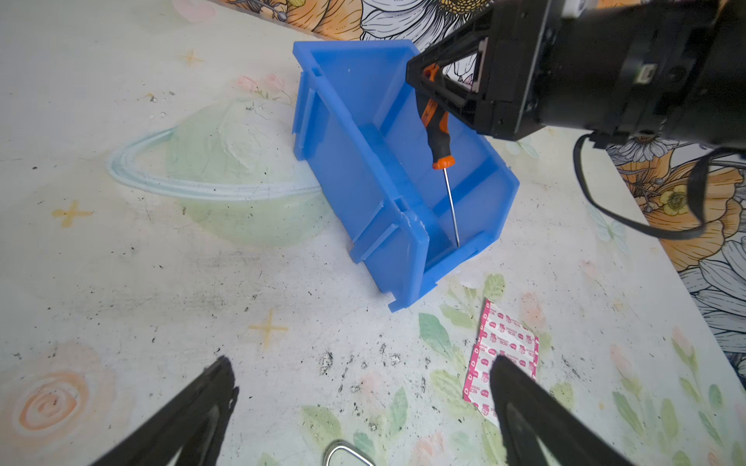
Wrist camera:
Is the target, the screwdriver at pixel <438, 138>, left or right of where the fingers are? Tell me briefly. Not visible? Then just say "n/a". Easy: right.
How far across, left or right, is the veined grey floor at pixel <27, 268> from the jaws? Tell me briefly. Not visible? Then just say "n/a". n/a
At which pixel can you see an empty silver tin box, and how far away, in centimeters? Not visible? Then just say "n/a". n/a
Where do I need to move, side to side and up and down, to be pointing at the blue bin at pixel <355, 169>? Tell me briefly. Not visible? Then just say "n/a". The move is 0.5 centimetres to the left and 2.4 centimetres up.
